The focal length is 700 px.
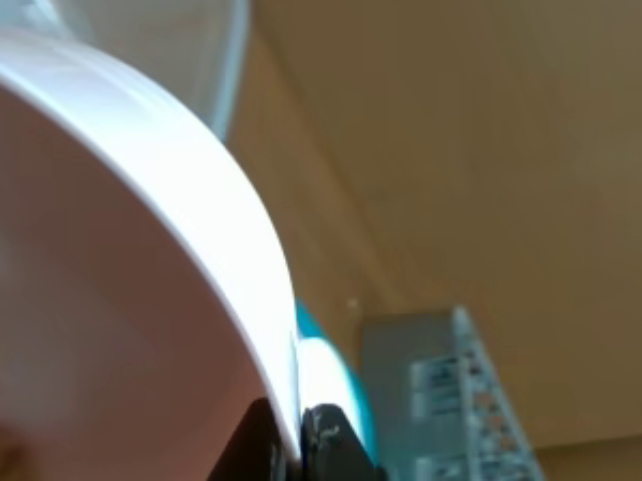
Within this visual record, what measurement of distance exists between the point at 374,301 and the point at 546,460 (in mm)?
628

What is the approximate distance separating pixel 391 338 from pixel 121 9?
462 millimetres

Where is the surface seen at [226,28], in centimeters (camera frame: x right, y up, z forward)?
(-4.6, 10.2, 32.9)

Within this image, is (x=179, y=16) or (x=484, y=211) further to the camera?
(x=484, y=211)

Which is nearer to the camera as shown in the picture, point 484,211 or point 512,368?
point 484,211

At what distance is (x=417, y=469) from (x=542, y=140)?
359mm

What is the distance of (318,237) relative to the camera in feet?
2.23

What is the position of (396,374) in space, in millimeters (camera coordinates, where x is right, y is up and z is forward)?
(72, -129, 692)

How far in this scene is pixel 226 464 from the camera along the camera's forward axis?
7.5 cm

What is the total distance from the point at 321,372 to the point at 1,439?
310 mm

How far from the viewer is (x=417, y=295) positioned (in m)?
0.95

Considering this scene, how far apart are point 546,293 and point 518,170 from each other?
22.1 cm

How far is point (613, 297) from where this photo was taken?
3.022 ft

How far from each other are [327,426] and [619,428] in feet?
3.95

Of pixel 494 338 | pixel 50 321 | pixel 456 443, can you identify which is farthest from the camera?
pixel 494 338

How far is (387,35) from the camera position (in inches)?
25.98

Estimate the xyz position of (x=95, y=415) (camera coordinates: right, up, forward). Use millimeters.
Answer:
(-51, -39, 157)

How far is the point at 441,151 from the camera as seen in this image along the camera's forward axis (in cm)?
76.0

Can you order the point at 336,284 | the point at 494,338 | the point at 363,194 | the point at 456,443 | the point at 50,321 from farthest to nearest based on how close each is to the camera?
the point at 494,338, the point at 363,194, the point at 336,284, the point at 456,443, the point at 50,321

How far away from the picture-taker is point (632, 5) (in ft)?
2.04

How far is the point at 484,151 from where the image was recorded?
2.483ft

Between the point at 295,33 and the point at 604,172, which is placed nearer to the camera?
the point at 295,33

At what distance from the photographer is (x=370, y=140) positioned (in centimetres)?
75.6
